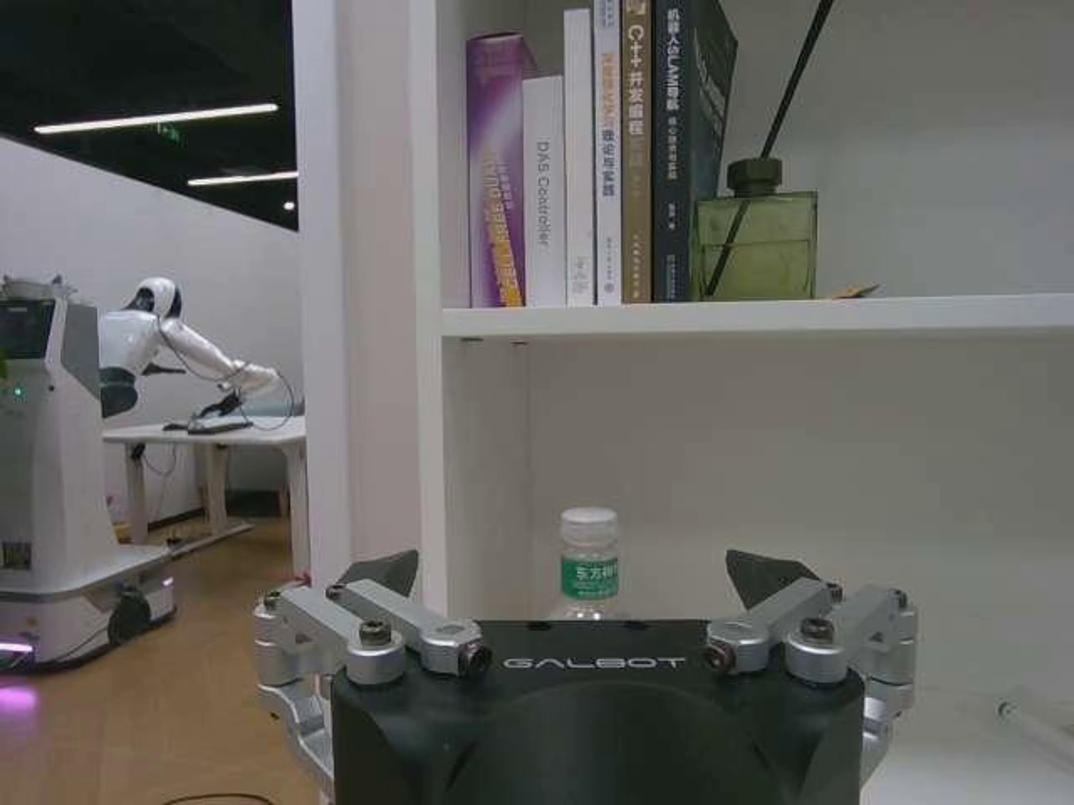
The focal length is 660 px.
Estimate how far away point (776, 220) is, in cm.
48.3
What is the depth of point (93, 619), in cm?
225.0
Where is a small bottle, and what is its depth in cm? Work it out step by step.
Position in the image: (588, 560)
Opposite edges: (561, 564), (618, 564)
Apparent span = 618 - 561 = 57 px
Physical span ≈ 3.9 cm
Depth = focal length × physical span / apparent span = 660 × 3.9 / 57 = 45.2 cm
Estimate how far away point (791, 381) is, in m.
0.609
